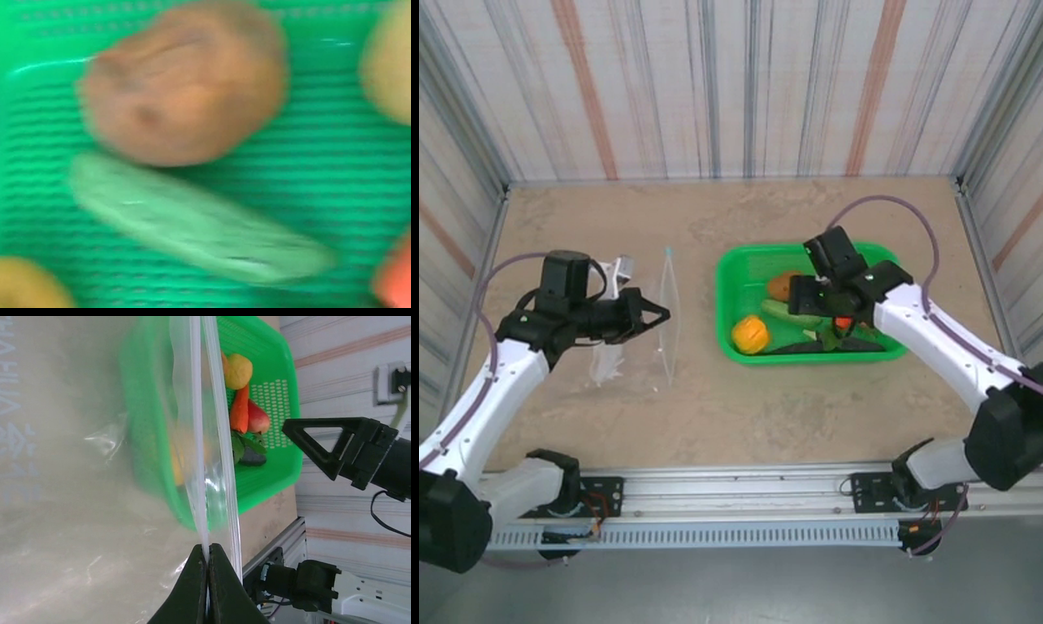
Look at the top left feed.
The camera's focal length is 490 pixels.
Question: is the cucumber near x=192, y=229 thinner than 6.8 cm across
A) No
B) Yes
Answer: B)

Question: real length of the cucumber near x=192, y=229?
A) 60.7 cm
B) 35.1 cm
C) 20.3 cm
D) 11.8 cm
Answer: D)

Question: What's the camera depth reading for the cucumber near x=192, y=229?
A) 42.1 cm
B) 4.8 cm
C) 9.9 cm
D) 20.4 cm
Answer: D)

